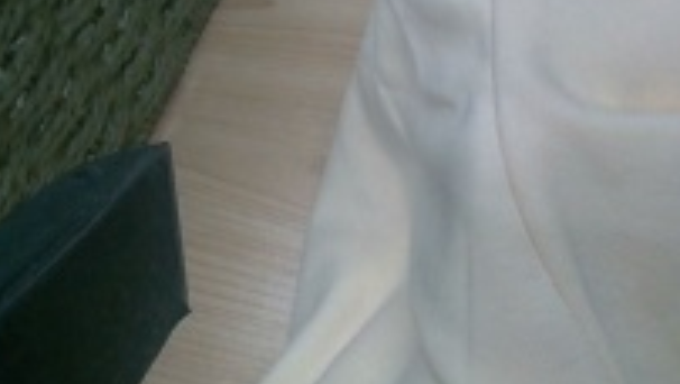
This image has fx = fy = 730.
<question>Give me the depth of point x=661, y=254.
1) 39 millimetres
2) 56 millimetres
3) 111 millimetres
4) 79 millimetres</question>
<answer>3) 111 millimetres</answer>
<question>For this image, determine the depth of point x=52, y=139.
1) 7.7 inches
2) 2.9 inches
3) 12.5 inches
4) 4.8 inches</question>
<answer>1) 7.7 inches</answer>
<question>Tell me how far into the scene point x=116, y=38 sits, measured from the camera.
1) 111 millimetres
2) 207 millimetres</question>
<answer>2) 207 millimetres</answer>
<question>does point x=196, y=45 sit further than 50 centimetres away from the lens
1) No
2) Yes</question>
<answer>1) No</answer>
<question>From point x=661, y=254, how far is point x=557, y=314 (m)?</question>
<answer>0.020 metres</answer>
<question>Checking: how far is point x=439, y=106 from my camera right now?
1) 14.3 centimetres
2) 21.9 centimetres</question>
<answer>1) 14.3 centimetres</answer>
